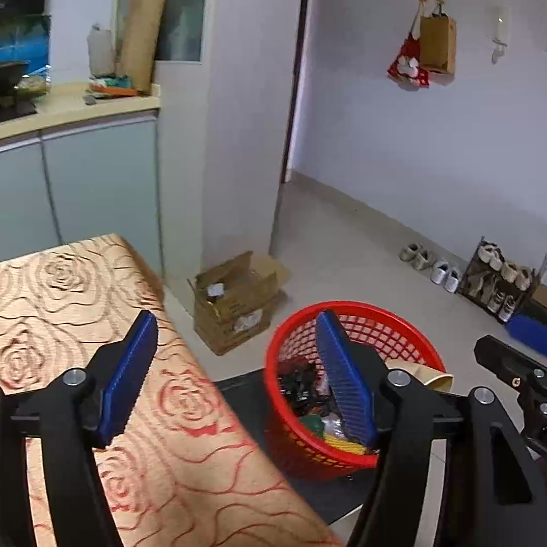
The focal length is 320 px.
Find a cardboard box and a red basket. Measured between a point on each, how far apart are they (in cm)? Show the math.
Cardboard box: at (224, 313), depth ≈ 96.3 cm
Red basket: at (303, 456), depth ≈ 25.5 cm
Offset across the image ≈ 10.1 cm
Depth offset = 96.3 − 25.5 = 70.8 cm
Distance = √(offset across the image² + depth offset²) = √(10.1² + 70.8²) = 71.5 cm
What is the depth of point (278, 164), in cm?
101.6
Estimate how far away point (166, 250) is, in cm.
119.5
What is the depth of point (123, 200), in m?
1.015
